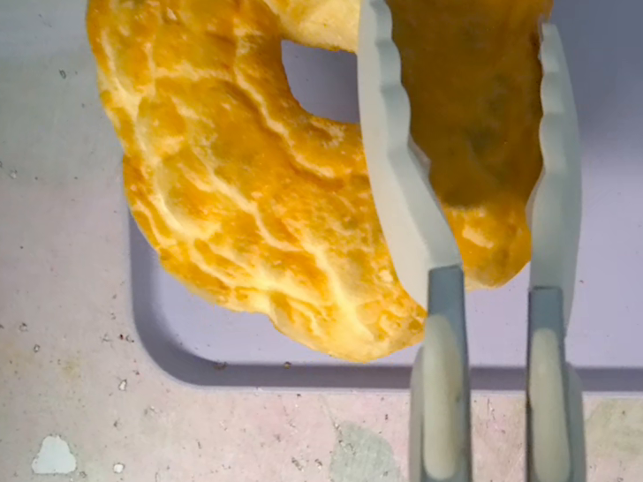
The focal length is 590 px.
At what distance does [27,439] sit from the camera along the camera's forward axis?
1.034ft

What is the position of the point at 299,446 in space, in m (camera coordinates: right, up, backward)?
(-0.008, -0.087, -0.271)

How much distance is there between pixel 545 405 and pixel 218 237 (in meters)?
0.118

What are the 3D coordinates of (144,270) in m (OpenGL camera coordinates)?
(-0.072, -0.015, -0.294)

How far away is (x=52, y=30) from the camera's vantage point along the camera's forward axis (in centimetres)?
32.4

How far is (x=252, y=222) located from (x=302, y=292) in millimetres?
22

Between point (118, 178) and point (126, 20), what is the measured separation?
12.6 centimetres

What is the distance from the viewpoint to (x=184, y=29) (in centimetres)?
18.4

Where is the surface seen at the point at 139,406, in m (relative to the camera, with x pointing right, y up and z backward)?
(-0.079, -0.073, -0.298)

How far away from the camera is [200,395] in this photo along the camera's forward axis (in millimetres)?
288

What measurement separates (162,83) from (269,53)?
0.095 ft

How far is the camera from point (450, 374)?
0.270 ft

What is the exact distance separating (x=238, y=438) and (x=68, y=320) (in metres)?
0.093

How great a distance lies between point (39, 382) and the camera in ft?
1.033

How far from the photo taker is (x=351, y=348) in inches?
6.79

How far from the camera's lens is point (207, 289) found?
187 millimetres

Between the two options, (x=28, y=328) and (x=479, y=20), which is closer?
(x=479, y=20)

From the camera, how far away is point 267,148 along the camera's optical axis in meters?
0.174

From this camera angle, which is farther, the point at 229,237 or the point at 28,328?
the point at 28,328

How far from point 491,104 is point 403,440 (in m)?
0.153
